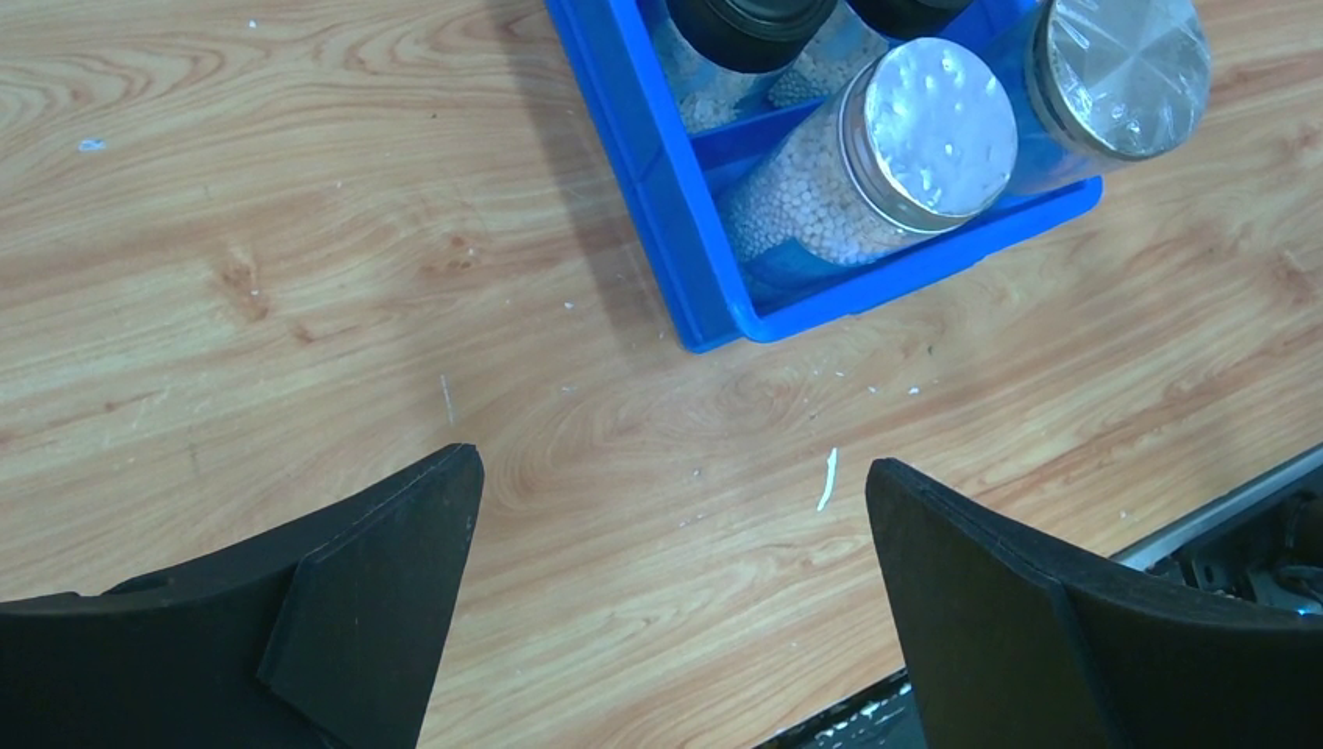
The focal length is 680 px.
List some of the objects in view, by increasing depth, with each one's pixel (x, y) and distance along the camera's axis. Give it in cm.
- clear jar with silver lid: [921, 141], 19.9 cm
- clear jar with silver lid: [1094, 88], 21.5 cm
- clear jar with black lid: [720, 60], 25.1 cm
- blue plastic bin: [670, 180], 27.4 cm

